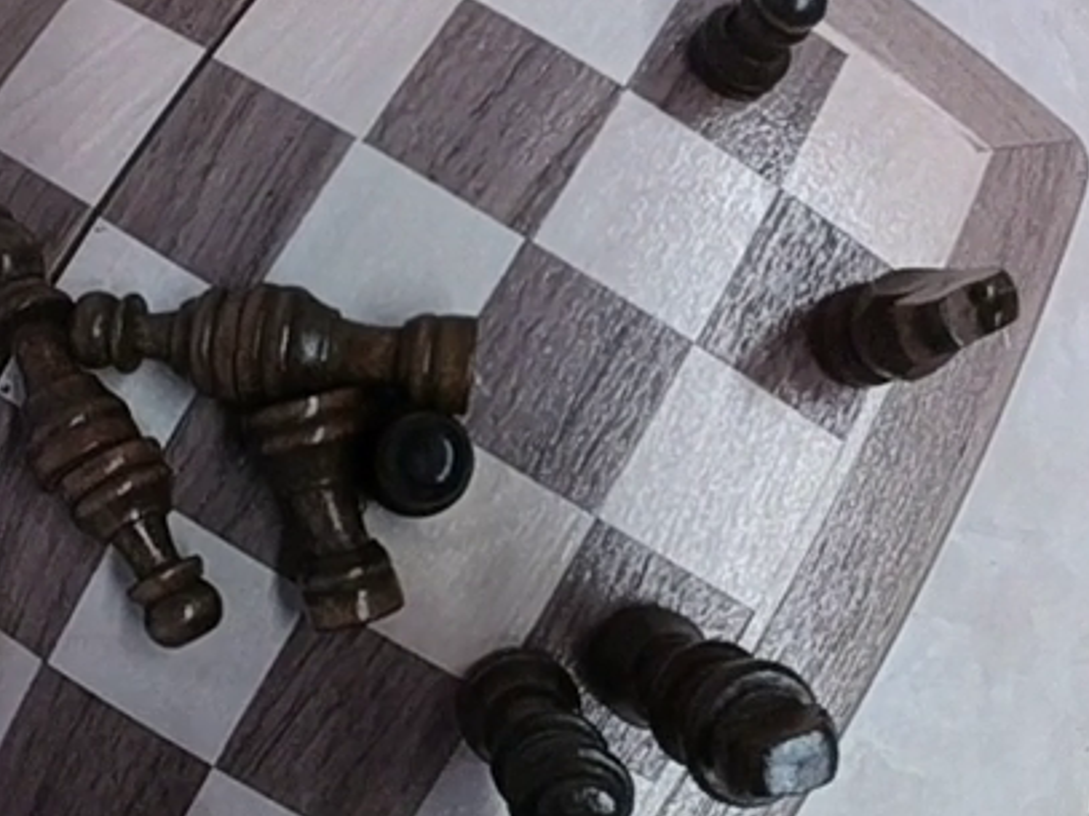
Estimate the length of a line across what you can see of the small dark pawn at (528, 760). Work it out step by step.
True size: about 1.2 cm
Opposite edges: (495, 780), (589, 724)
Size in pixels = sqrt((589 - 495)^2 + (780 - 724)^2) = 109 px
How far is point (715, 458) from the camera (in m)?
0.142
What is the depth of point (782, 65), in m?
0.139
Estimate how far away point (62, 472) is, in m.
0.115
